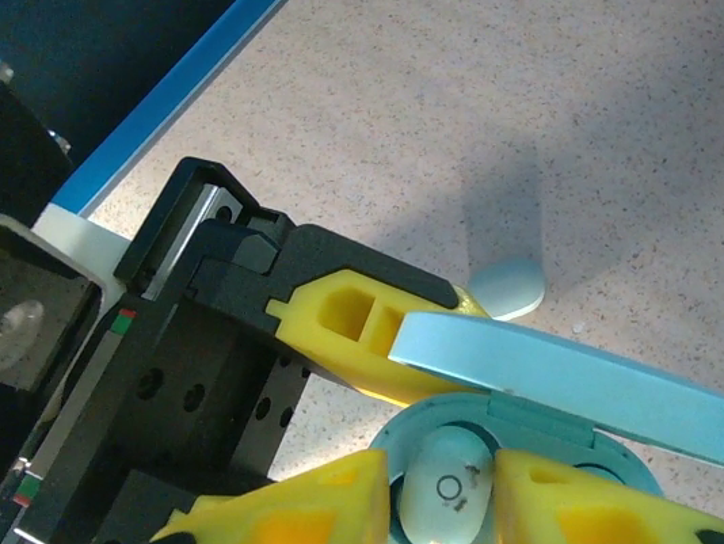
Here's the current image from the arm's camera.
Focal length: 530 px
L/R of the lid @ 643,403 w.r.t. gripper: right
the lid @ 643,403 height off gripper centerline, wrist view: up by 26 mm
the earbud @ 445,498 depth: 87 mm
